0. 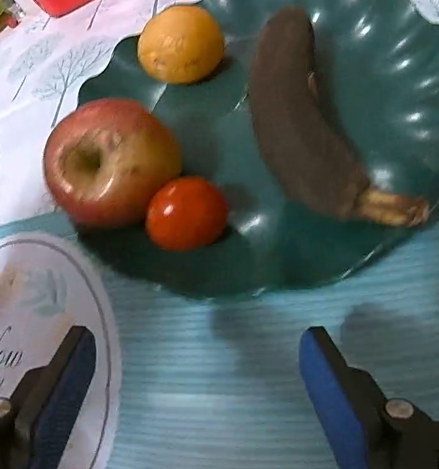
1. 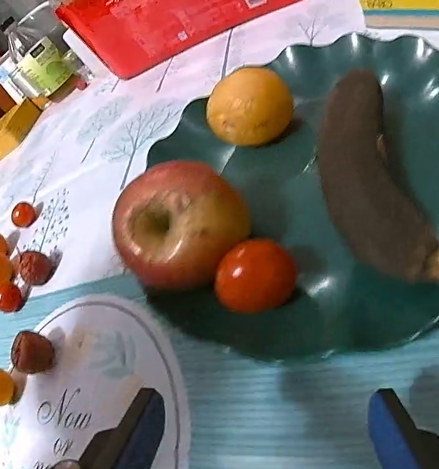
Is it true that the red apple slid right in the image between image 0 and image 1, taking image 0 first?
yes

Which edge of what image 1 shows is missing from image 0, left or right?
left

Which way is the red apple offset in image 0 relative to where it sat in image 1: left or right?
left

